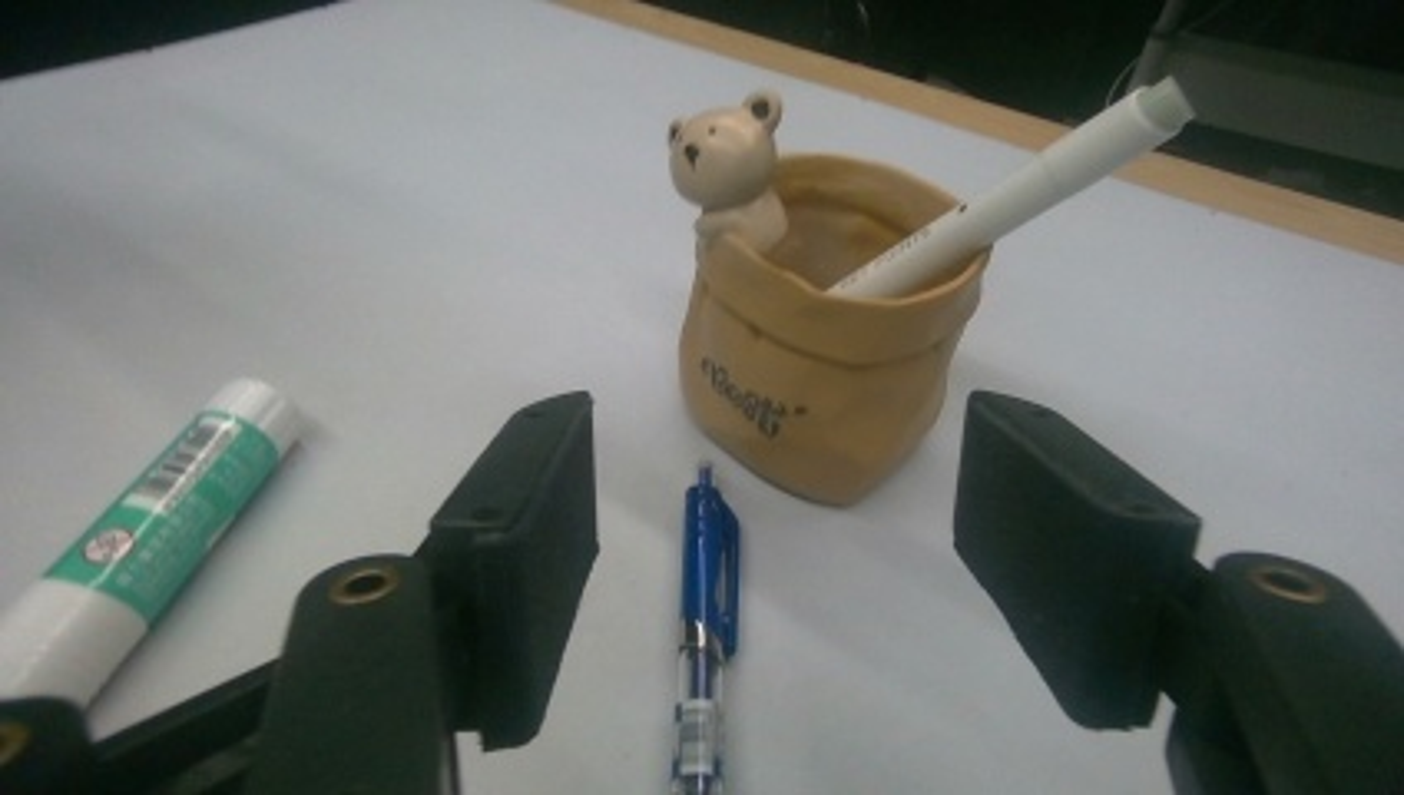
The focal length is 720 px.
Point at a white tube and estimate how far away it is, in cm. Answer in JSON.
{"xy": [81, 617], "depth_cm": 16.4}
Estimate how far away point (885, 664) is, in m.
0.184
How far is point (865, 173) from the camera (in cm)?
21.5
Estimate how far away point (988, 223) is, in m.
0.173
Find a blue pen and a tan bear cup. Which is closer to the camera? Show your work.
Blue pen: pixel (710, 521), depth: about 20.4 cm
Tan bear cup: pixel (812, 369), depth: about 18.4 cm
Depths: 18.4 < 20.4
Closer: tan bear cup
